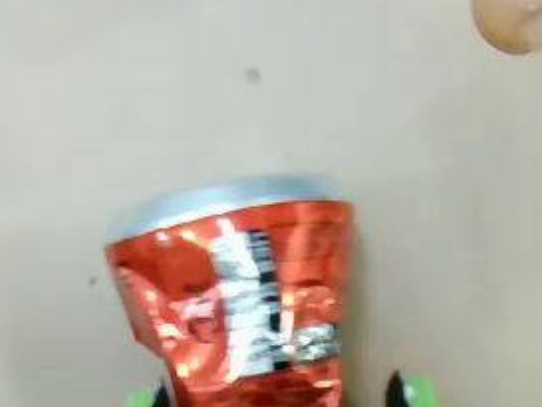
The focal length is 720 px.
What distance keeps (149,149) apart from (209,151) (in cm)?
1.4

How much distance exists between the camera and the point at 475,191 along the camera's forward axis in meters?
0.166

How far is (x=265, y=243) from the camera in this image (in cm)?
12.7

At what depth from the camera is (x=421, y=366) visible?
0.162 metres

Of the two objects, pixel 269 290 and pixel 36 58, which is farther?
pixel 36 58

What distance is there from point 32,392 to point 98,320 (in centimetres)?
2.4

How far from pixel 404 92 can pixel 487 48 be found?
2.4 centimetres

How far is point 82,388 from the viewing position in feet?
0.535

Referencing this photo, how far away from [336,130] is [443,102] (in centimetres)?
2.7

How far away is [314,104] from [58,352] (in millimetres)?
84

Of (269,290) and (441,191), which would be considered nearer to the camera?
(269,290)

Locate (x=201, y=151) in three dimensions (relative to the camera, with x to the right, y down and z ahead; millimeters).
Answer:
(-16, -12, 168)

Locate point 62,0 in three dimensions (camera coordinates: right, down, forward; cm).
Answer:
(-5.2, -5.1, 17.3)

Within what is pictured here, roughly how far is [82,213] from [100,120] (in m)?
0.023

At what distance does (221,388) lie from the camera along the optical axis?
4.80 inches

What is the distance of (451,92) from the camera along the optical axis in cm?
16.8

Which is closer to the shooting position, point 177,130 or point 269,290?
point 269,290

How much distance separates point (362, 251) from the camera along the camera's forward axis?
6.50 inches

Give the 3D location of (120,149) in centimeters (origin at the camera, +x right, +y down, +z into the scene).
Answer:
(-3.5, -1.3, 16.9)

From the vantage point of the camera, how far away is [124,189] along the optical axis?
168mm

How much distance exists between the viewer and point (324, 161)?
0.548 ft
